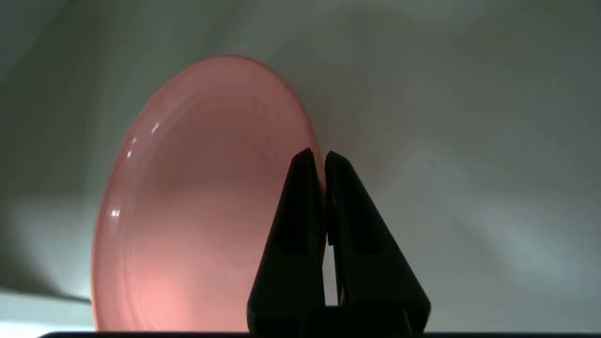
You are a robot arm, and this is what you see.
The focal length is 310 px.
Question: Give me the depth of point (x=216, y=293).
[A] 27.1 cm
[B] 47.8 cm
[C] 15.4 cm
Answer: C

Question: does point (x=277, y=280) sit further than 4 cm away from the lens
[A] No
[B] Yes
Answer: B

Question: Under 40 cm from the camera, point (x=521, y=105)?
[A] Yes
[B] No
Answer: A

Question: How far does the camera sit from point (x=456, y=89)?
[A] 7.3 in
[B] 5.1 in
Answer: A

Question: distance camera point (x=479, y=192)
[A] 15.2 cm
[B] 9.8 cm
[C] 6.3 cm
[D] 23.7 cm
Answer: A

